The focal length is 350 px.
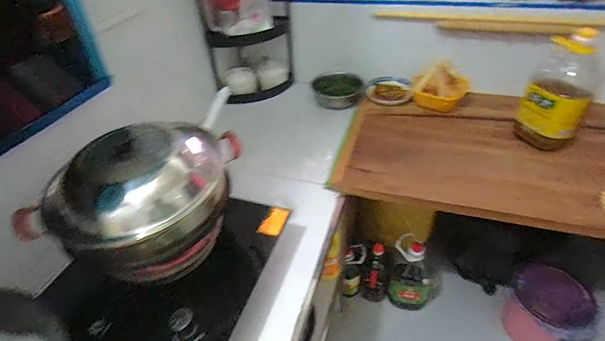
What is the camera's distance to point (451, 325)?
5.412ft

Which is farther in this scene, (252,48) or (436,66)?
(252,48)

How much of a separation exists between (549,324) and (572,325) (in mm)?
66

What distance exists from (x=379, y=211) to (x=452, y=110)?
0.511 m

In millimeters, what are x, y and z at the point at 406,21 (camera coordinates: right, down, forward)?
(388, -554, 1290)

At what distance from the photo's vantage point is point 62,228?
1.844 ft

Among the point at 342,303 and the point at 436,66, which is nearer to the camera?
the point at 436,66

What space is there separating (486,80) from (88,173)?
1.281 metres

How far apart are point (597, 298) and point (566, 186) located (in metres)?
0.555

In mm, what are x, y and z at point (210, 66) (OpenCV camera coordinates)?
(-357, -402, 1343)

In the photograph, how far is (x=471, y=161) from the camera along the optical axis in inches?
43.35

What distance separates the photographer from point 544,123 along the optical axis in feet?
3.390

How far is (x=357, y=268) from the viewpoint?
145.1 cm

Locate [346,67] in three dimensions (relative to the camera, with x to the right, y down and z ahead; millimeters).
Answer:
(191, -449, 1519)

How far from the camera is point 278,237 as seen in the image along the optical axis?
0.800m

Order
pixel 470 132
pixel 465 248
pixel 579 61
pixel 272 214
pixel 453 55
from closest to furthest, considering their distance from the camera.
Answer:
1. pixel 272 214
2. pixel 579 61
3. pixel 470 132
4. pixel 453 55
5. pixel 465 248

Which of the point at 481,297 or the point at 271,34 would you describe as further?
the point at 481,297

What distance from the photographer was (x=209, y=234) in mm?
694

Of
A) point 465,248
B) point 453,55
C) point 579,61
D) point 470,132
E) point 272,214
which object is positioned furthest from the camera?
point 465,248

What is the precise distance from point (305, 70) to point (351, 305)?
1.099 m

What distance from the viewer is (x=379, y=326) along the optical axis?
1.655m

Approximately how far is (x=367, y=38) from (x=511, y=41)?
529 millimetres

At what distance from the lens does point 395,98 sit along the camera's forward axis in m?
1.331
